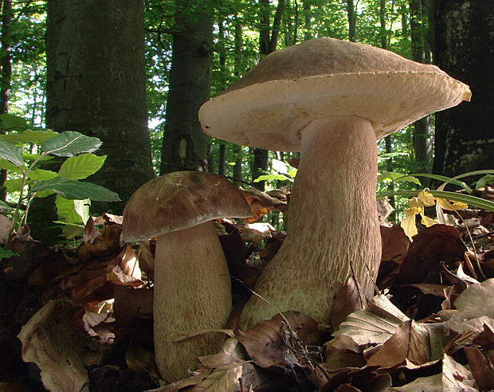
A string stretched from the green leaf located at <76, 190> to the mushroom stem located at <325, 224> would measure 15.8 centimeters.
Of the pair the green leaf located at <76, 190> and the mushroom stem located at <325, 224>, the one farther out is the mushroom stem.
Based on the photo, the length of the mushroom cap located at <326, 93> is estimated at 16.9 centimeters.
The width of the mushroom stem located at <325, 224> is 6.4 centimeters.
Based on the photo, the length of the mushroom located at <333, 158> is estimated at 17.9 centimeters.
